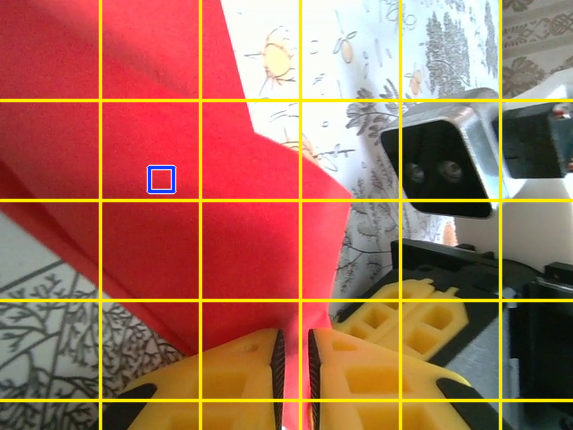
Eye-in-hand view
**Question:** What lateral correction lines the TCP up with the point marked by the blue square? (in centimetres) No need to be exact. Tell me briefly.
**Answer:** 3cm to the left or so.

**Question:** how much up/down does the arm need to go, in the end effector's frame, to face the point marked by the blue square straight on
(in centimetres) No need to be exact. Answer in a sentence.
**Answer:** You need 5cm up.

